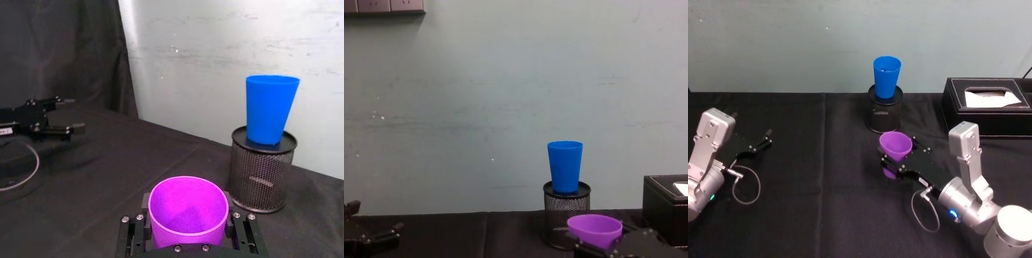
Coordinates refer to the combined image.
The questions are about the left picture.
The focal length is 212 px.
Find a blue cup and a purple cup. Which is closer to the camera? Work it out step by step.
Blue cup: pixel (270, 108), depth ≈ 25.2 cm
Purple cup: pixel (188, 211), depth ≈ 16.8 cm
Compare the depths: 16.8 < 25.2
Closer to the camera: purple cup
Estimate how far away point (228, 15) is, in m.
0.671
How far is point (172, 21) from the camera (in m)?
0.806
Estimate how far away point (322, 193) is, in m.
0.323
